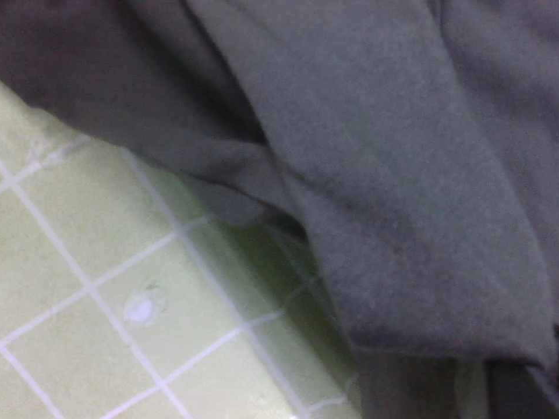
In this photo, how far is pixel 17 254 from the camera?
213mm

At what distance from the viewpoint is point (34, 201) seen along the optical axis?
0.211 meters

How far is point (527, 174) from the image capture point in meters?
0.234

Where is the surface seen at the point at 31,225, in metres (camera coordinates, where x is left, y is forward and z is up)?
(0.096, 0.212, -0.006)

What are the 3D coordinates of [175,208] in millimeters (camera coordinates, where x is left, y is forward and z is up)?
(42, 218, 1)

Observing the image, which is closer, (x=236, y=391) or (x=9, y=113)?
(x=9, y=113)

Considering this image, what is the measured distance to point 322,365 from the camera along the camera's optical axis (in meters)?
0.237

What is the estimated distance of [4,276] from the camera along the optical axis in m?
0.213

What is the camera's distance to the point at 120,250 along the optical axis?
21.8cm

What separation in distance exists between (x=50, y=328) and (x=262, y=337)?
0.279 feet

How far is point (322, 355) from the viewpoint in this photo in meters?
0.236

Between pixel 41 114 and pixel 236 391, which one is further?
pixel 236 391

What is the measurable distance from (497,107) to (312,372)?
14.4cm

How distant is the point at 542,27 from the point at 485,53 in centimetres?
3.1

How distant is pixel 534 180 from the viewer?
0.235 m

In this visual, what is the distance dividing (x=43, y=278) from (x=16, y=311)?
0.055 ft

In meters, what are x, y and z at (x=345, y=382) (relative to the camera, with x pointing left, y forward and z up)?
(-0.030, 0.239, -0.079)

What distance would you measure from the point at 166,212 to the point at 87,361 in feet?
0.227

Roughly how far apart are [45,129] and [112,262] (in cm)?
5.7

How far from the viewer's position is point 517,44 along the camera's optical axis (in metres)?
0.226

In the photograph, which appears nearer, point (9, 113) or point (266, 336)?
point (9, 113)
